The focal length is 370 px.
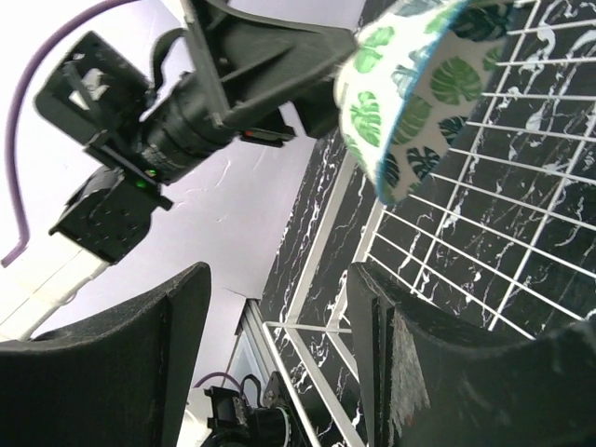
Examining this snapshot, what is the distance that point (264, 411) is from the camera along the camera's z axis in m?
0.552

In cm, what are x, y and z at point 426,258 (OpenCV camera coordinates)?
(13.7, 3.4, 39.3)

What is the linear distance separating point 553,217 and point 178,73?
22.60 inches

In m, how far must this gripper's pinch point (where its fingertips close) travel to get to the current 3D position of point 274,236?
0.637

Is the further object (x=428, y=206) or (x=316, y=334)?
(x=316, y=334)

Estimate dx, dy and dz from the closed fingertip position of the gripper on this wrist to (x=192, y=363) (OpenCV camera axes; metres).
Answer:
(-0.028, 0.030, -0.024)

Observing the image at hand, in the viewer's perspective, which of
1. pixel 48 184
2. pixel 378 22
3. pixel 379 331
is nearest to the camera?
pixel 379 331

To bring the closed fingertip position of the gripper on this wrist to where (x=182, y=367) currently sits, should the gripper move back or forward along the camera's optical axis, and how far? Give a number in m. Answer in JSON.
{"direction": "back", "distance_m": 0.036}

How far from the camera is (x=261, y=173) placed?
72.4 centimetres

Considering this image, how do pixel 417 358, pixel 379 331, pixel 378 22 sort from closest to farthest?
pixel 417 358, pixel 379 331, pixel 378 22

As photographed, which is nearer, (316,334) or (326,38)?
(326,38)

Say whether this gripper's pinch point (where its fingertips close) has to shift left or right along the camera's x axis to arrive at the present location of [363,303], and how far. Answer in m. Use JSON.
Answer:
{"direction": "right", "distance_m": 0.030}

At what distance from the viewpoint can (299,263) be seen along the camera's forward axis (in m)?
0.662

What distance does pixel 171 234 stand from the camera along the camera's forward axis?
712 mm

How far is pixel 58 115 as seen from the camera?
0.250 m

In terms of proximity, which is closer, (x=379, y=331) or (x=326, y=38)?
(x=379, y=331)

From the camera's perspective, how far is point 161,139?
28.0 centimetres

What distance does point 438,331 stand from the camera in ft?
0.244

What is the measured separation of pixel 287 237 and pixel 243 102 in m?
0.523

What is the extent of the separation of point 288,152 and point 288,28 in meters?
0.525

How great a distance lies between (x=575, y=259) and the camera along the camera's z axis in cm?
26.6

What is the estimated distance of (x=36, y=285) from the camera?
0.308 meters

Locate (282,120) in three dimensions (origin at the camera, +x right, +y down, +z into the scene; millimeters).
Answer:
(-12, -77, 266)

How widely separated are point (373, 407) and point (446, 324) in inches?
1.82

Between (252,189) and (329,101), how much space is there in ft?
1.593

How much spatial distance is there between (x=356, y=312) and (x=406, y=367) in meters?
0.057

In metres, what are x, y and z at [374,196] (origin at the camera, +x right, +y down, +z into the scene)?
(0.104, -0.042, 0.499)
